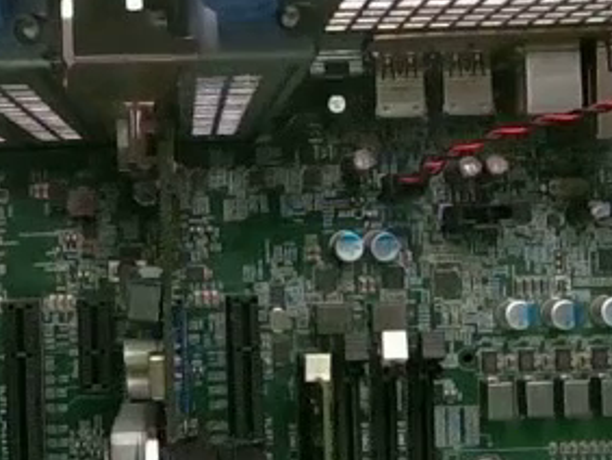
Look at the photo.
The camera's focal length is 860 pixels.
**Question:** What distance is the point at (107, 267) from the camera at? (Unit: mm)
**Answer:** 236

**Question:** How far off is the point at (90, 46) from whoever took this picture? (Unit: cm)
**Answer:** 13.0

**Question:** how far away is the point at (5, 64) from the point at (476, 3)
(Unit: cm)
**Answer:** 10.6

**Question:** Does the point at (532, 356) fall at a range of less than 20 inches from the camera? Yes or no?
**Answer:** Yes

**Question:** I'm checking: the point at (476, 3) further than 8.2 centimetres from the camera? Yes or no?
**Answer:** Yes

